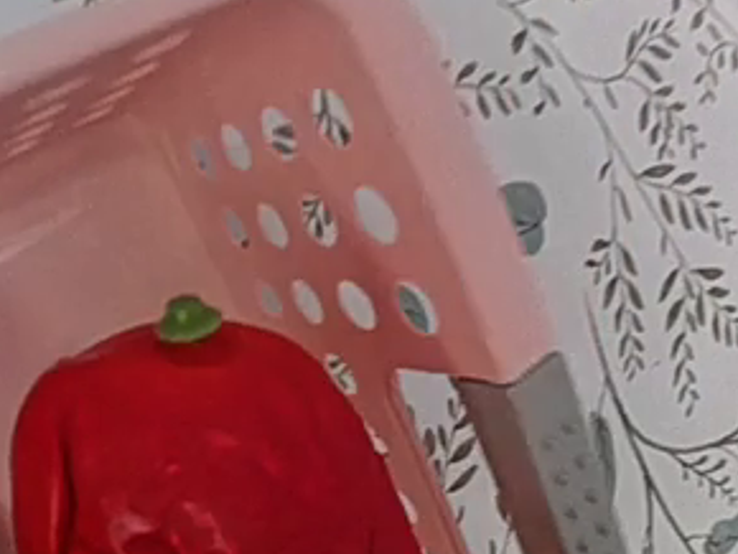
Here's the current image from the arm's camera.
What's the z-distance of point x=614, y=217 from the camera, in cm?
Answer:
Roughly 23.8 centimetres.
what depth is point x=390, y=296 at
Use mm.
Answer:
Roughly 126 millimetres.
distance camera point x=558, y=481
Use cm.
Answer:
Roughly 12.1 centimetres.
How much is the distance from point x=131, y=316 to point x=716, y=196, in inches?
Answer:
Roughly 7.3 inches.
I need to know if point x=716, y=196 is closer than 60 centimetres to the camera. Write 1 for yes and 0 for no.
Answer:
1
